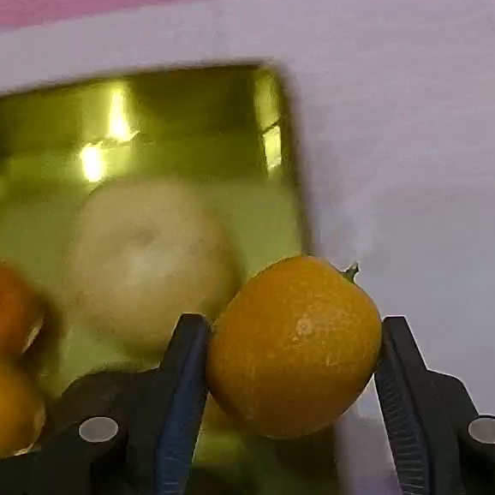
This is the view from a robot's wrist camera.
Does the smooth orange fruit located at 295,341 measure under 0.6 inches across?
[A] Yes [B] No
B

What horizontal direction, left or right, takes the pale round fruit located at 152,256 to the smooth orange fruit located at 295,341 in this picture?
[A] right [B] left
A

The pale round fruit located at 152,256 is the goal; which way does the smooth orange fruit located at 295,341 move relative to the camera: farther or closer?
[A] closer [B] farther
B

